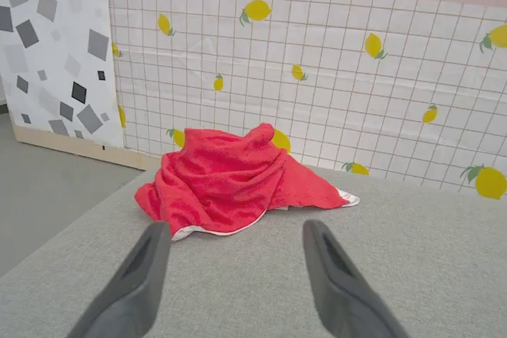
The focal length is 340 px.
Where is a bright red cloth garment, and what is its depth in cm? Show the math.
Location: (231, 177)
Endpoints: (240, 137), (249, 225)
Span in the image = √((249 − 240)² + (225 − 137)²) = 88 px
True span ≈ 9.8 cm
Depth = focal length × true span ÷ span in the image = 340 × 9.8 ÷ 88 = 37.9 cm
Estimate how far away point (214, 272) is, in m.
0.314
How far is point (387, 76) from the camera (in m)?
0.858
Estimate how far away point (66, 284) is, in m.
0.307
